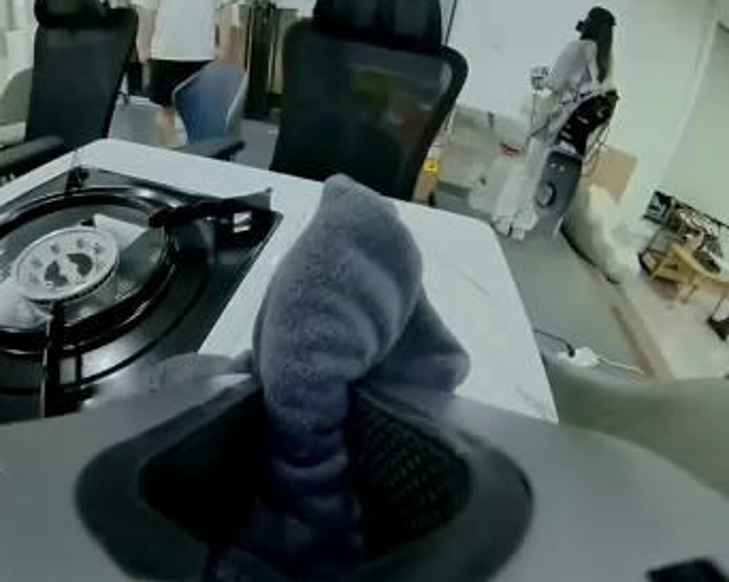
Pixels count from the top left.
Which is farther away in this picture, the point at <169, 41> or the point at <263, 26>?
Answer:
the point at <263, 26>
Okay, the point at <455, 312> versus the point at <540, 133>: which one's closer to the camera?
Answer:
the point at <455, 312>
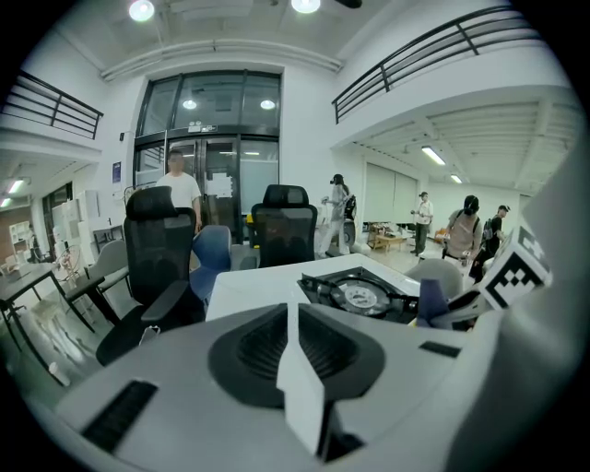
Which is farther away in this picture, the point at <218, 206> or the point at <384, 195>?
Answer:
the point at <384, 195>
Okay, the point at <366, 169> versus the point at <386, 220>: which one's closer to the camera?
Answer:
the point at <366, 169>
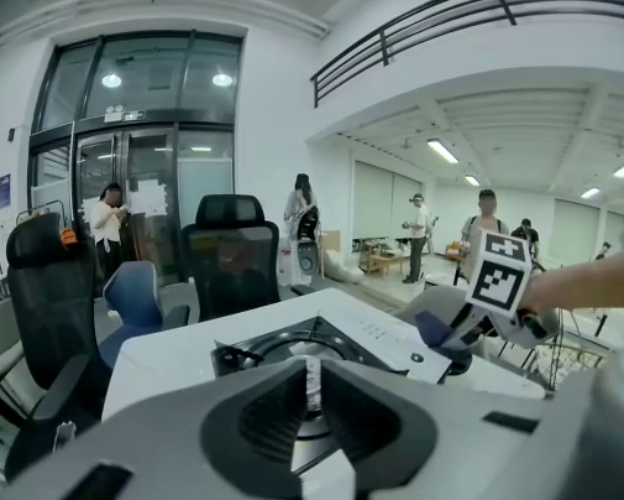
Which is farther away in this picture, the point at <283, 161> or the point at <428, 360>?
Answer:
the point at <283, 161>
Okay, the point at <423, 149> versus the point at <467, 150>: which one's closer to the camera?
Answer:
the point at <467, 150>
